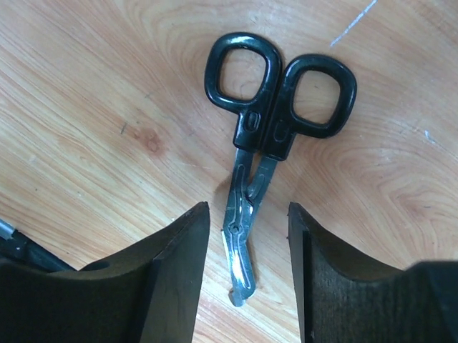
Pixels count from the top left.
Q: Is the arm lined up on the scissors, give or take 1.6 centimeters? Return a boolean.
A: False
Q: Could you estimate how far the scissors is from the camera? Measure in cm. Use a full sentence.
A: Along the camera's viewing axis, the scissors is 13.3 centimeters out.
